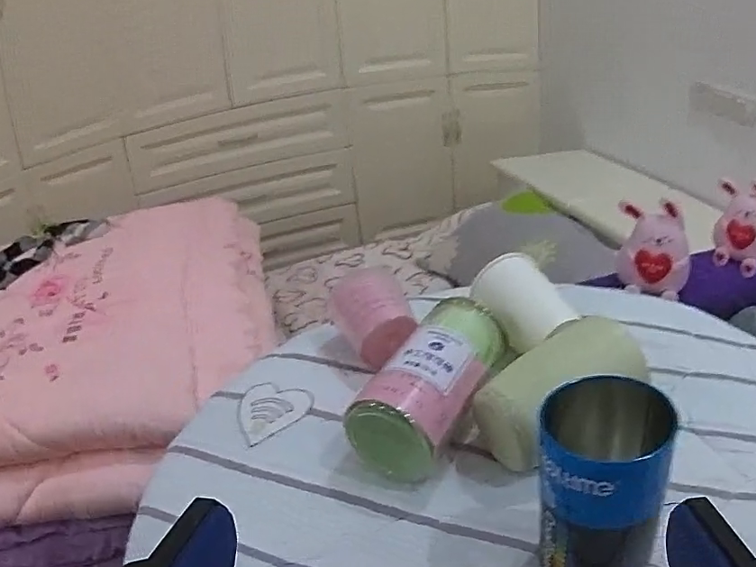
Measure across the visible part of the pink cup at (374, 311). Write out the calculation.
Physical size: about 6.0 cm
Endpoints: (343, 334), (403, 291)
Size in the image = sqrt((403 - 343)^2 + (334 - 291)^2) = 74 px
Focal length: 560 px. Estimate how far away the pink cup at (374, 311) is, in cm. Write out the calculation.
Distance = focal length * physical size / size in the image = 560 * 6.0 / 74 = 45.4 cm
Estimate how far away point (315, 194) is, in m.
1.92
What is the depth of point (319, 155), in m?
1.86
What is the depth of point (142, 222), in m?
1.24
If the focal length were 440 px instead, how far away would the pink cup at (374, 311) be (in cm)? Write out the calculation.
Distance = focal length * physical size / size in the image = 440 * 6.0 / 74 = 35.7 cm
